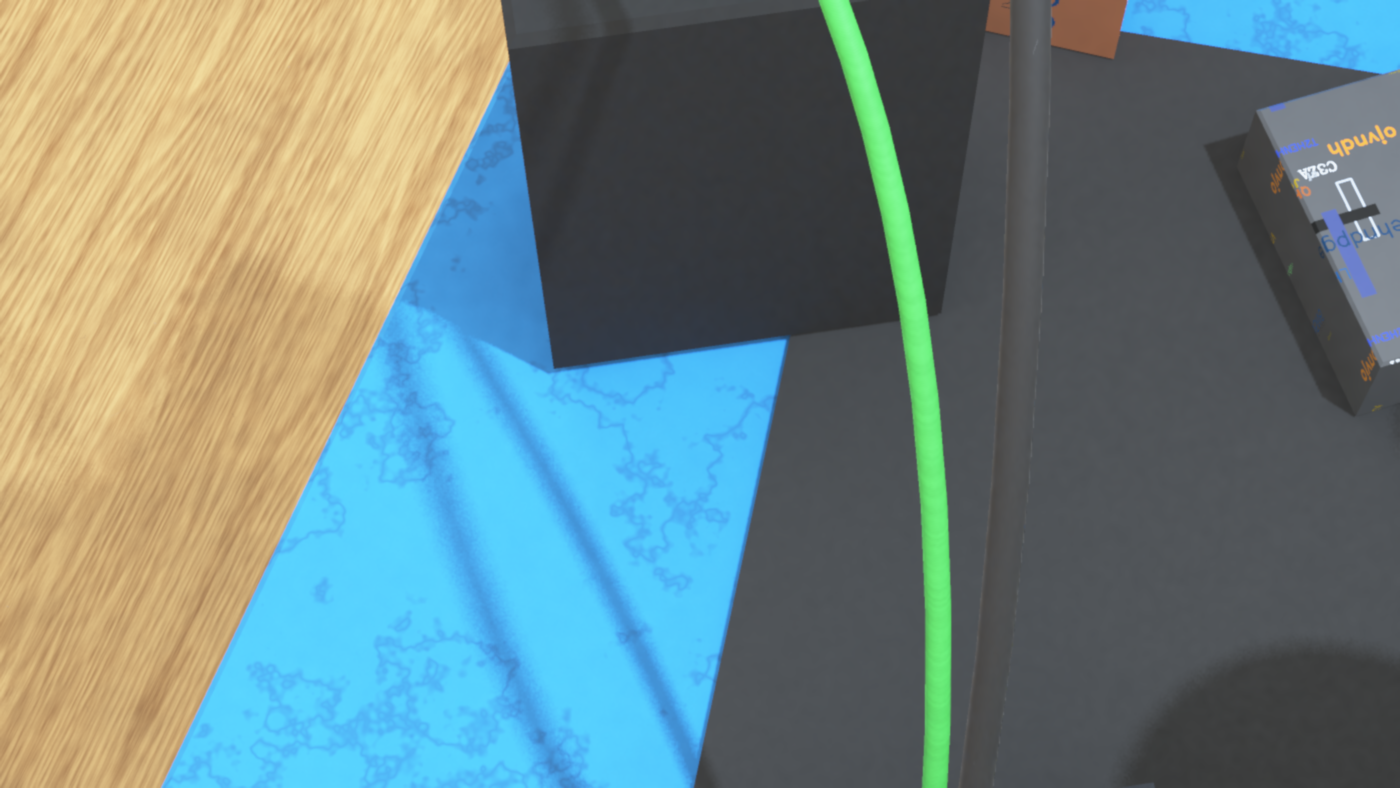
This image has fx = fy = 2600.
So how far away from us is pixel (977, 150) in this picture, in mm? Tell me briefly.
Around 667 mm.

Of the two, pixel (940, 566) and pixel (1294, 204), which one is farther back? Tell me briefly.
My answer is pixel (1294, 204).

In this picture, how far from the camera is pixel (965, 60), in mm? Tell me briefly.
Its depth is about 540 mm.

Estimate the real-world distance between pixel (1059, 82) and pixel (11, 266). (Unit: mm) Tell me briefly.
Somewhere around 1017 mm.

I need the actual distance from pixel (965, 60) to pixel (817, 356), not the on-screen one. (Unit: mm) Tell me briefly.
Looks like 121 mm.

Does pixel (817, 356) or pixel (11, 266) sit farther from the camera? Tell me briefly.
It would be pixel (11, 266).

please estimate depth for pixel (1059, 82)
(Unit: mm) Tell me briefly.
It's 675 mm away.

